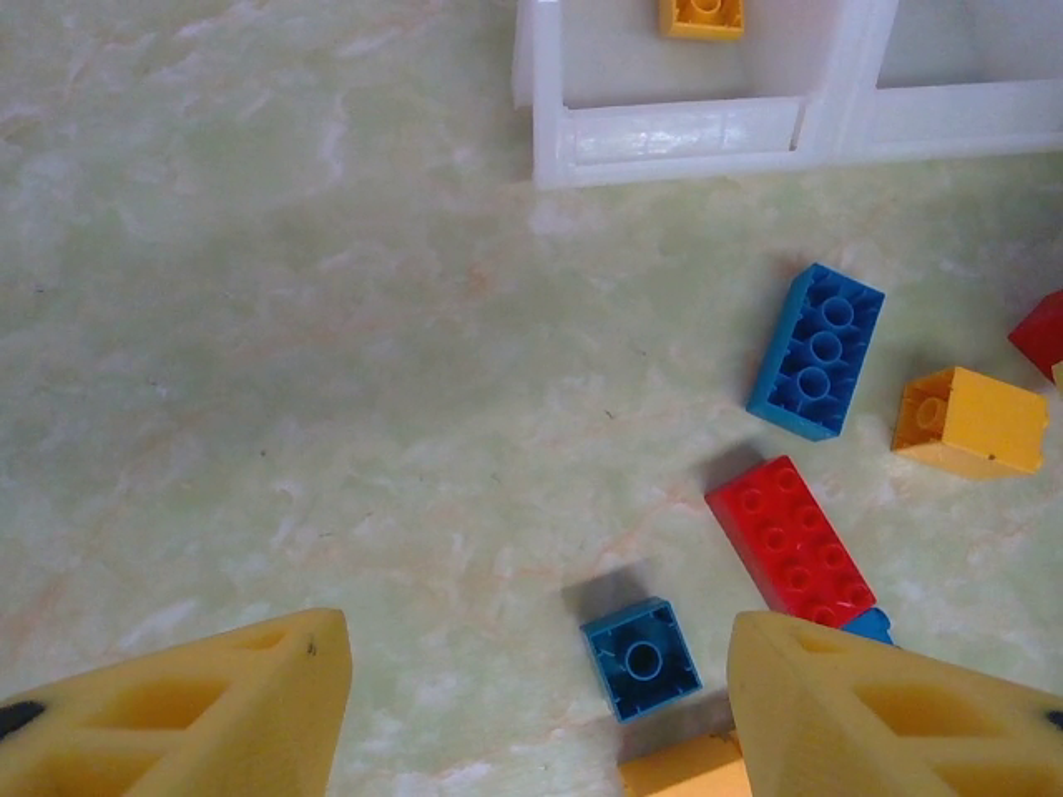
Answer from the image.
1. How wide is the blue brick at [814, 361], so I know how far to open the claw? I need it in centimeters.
~3.5 centimeters.
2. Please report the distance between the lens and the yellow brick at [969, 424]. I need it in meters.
~0.246 meters.
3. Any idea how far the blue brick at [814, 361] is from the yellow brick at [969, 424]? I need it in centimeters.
~6.1 centimeters.
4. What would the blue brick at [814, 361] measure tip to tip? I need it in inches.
~2.7 inches.
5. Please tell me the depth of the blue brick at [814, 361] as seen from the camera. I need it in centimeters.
~25.6 centimeters.
